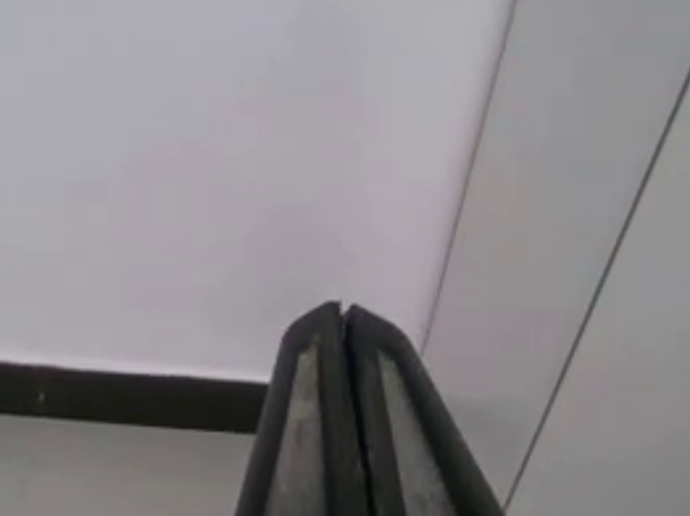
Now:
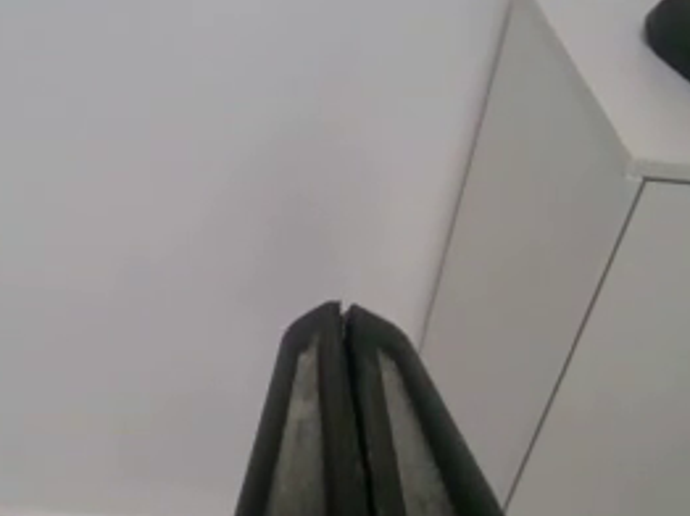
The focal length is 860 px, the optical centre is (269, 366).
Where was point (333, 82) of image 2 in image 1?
out of view
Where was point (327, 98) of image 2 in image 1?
out of view
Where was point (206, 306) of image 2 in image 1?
[221, 40]
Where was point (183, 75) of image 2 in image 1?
out of view
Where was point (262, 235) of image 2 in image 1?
out of view
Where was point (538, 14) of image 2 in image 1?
out of view
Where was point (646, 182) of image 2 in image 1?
out of view
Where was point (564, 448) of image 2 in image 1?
out of view
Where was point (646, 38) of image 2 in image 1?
out of view
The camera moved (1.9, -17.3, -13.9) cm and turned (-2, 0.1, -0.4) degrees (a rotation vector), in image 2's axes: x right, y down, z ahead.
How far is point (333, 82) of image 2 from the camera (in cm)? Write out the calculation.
Match in image 1: out of view, so can't triangulate
Depth by eye ≈ 54.9 cm
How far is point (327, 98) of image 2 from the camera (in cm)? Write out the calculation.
Match in image 1: out of view, so can't triangulate
Depth by eye ≈ 55.5 cm
